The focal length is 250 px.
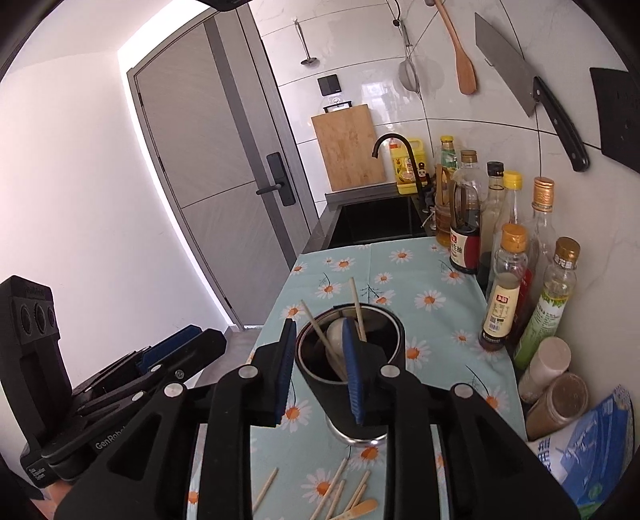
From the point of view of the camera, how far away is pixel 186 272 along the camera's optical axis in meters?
1.53

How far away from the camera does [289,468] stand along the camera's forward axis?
0.813 ft

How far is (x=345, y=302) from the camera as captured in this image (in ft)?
1.71

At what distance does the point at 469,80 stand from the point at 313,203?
0.95 metres

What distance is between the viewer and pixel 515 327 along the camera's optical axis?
10.82 inches

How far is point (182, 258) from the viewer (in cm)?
151.1

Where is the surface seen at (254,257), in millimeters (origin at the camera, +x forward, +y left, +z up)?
(1483, 387, 53)

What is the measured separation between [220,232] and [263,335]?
110.9 centimetres

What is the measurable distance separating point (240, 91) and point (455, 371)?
1328mm

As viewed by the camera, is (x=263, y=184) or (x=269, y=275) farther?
(x=269, y=275)

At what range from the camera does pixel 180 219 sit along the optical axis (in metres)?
1.42

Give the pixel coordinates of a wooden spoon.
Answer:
(360, 508)

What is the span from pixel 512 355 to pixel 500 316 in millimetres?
84

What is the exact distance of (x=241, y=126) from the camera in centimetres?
104.6

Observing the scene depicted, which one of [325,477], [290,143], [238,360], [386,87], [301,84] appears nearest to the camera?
[325,477]

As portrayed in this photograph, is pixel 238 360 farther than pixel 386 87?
Yes

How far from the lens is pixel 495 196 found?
0.33 m

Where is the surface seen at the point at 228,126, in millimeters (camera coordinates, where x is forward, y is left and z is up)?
(1054, 457, 712)
